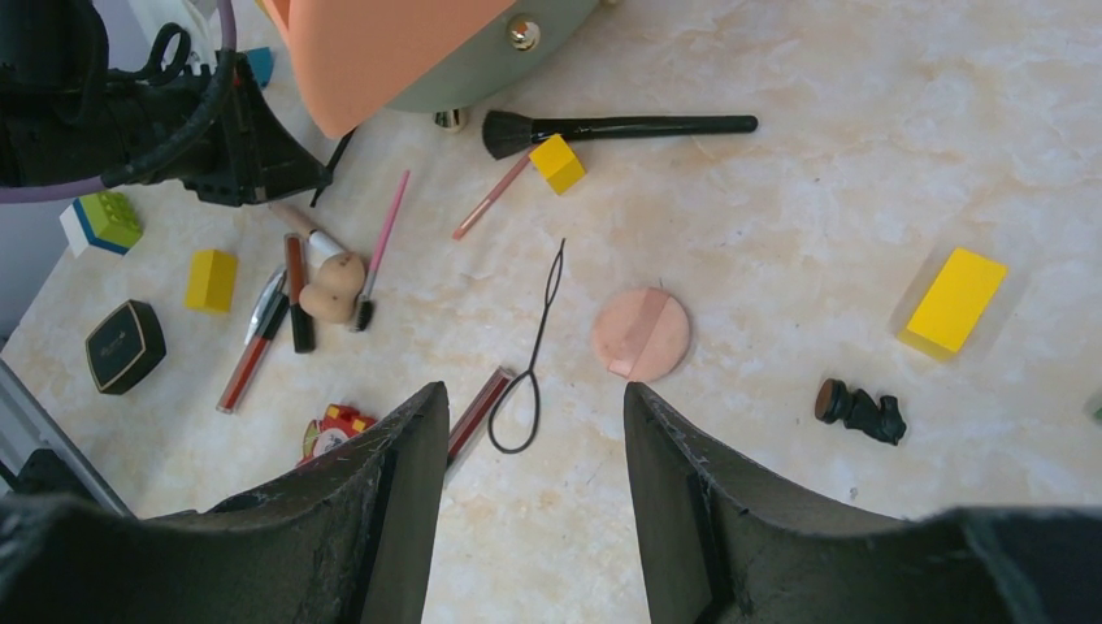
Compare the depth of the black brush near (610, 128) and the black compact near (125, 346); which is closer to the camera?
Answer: Pretty sure it's the black brush.
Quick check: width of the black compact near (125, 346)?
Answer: Around 7.5 centimeters across.
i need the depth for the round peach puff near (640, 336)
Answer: I'd say 33.9 centimeters.
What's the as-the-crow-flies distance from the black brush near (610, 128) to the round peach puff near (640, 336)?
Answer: It comes to 14.7 centimeters.
